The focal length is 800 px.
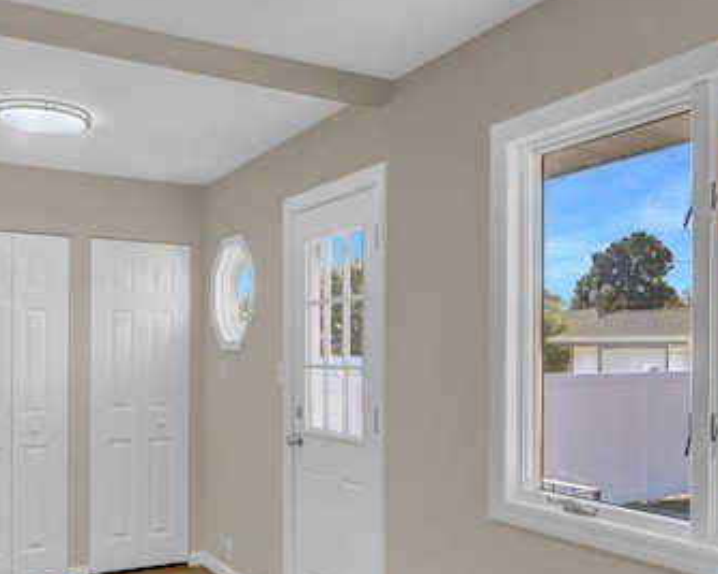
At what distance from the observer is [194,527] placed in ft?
17.2

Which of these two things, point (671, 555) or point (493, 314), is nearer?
point (671, 555)

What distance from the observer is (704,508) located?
197 centimetres

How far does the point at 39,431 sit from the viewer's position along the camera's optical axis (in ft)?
16.0

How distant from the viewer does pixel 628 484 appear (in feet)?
7.47

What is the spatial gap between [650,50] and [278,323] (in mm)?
2593

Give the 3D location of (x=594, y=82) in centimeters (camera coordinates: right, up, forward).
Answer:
(69, 60, 236)

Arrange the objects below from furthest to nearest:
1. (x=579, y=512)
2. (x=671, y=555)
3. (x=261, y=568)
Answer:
(x=261, y=568), (x=579, y=512), (x=671, y=555)

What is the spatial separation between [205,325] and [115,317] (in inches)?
22.0

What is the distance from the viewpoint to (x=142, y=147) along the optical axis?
175 inches

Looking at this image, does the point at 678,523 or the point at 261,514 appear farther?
the point at 261,514

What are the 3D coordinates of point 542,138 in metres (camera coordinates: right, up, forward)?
(0.60, 0.48, 2.60)

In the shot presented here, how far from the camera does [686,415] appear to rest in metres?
2.09

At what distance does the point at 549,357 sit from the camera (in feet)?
8.63

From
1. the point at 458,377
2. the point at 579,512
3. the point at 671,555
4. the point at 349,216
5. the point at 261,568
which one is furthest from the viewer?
the point at 261,568

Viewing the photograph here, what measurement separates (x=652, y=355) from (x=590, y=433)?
14.1 inches

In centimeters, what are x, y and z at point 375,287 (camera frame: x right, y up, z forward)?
(7, 0, 344)

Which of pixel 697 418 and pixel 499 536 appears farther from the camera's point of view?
pixel 499 536

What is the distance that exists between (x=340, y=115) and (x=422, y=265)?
0.97 metres

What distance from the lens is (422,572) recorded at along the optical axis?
9.97ft

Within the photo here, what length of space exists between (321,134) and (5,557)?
3.07 meters

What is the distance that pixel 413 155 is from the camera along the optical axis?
3.20m

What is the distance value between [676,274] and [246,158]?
2.95m
